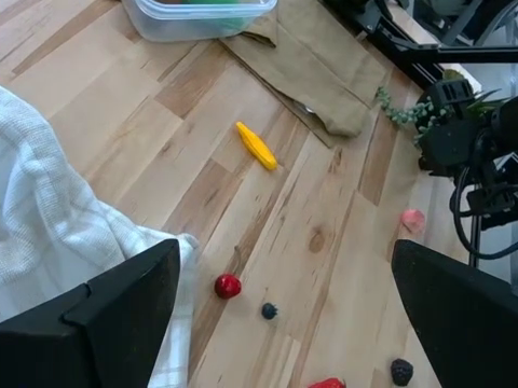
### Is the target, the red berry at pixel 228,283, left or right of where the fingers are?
left

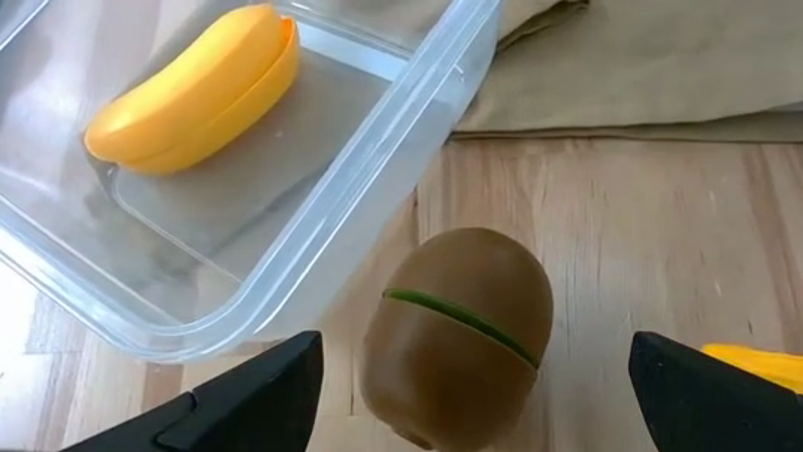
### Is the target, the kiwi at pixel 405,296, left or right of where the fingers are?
left

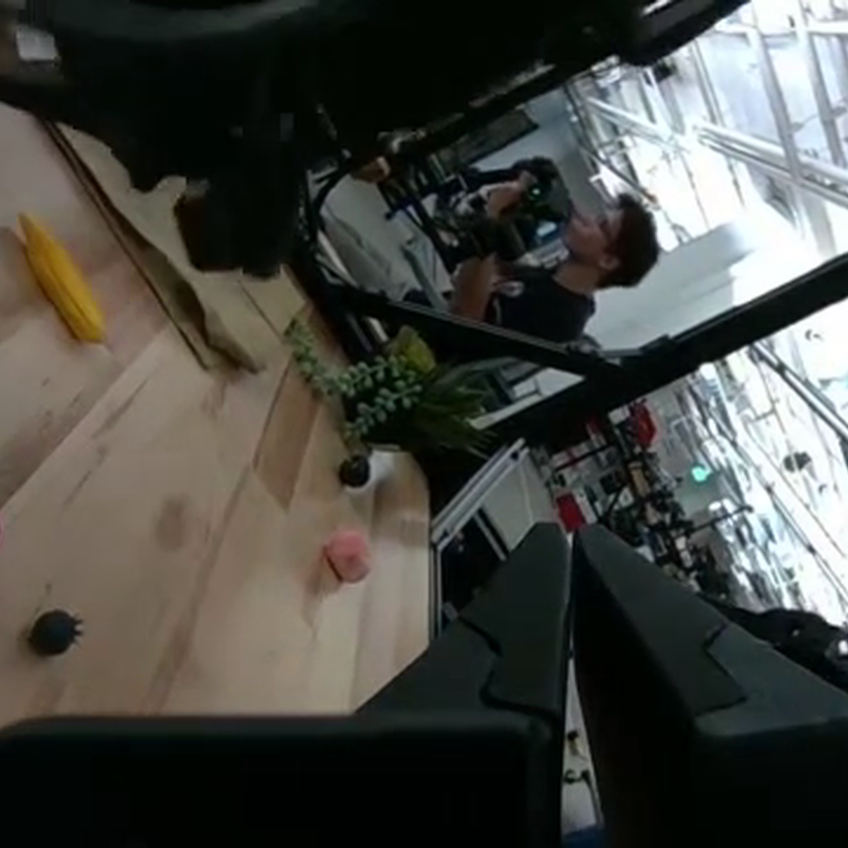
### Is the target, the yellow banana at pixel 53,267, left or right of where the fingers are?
left

